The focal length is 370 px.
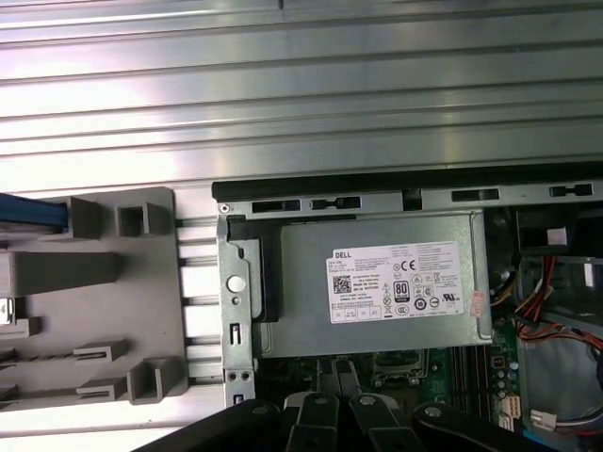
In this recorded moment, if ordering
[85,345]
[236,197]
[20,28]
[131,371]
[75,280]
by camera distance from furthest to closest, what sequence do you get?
1. [20,28]
2. [85,345]
3. [131,371]
4. [75,280]
5. [236,197]

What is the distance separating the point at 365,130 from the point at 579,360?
31.3 cm

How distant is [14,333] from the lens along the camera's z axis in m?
0.356

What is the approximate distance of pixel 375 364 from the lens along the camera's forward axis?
1.126ft

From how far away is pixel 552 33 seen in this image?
379 millimetres

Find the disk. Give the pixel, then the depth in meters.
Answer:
(30, 215), 0.291 meters

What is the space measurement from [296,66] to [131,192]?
21.1cm

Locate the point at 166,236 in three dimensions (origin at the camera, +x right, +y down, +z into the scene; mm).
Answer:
(-134, 6, 371)

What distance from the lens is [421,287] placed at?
0.215m

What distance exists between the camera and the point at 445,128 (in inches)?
14.82

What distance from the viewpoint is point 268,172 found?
377 millimetres

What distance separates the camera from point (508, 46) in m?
0.379

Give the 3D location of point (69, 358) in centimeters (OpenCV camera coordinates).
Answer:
(-22.0, 12.2, 35.0)

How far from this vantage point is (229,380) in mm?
198

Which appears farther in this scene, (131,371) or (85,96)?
(85,96)

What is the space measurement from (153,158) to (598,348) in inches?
17.95

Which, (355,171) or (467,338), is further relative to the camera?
(355,171)

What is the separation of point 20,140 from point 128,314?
214 millimetres
